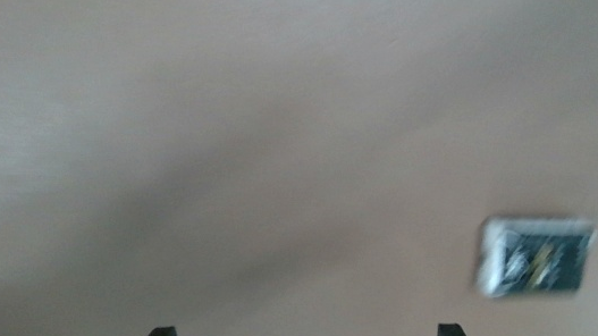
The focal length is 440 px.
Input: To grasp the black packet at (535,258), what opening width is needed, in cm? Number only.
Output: 8.3
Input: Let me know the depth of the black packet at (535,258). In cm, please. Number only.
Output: 33.0
